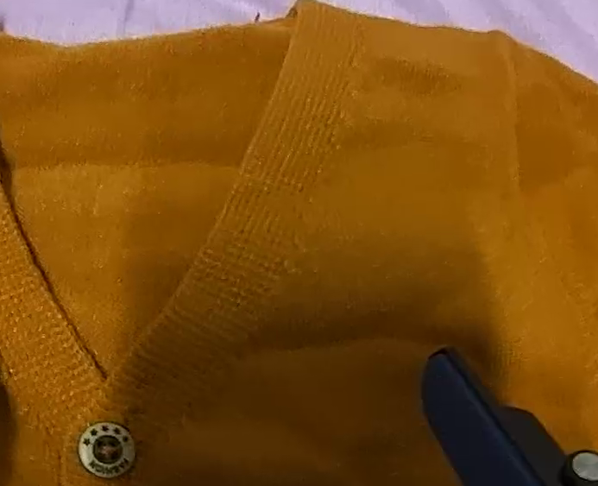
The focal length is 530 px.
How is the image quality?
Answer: The image is somewhat dim and soft, with shadows across the fabric.
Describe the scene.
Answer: A mustard-orange knitted garment with a ribbed V-neck and a round decorative button lies on a pale lilac cloth. A dark gripper finger reaches in from the lower right, and shadows fall across the knit.
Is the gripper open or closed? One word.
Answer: Open
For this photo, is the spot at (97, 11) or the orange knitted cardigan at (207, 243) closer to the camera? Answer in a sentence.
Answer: The orange knitted cardigan at (207, 243) is closer.
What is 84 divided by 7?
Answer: 84 divided by 7 is 12.
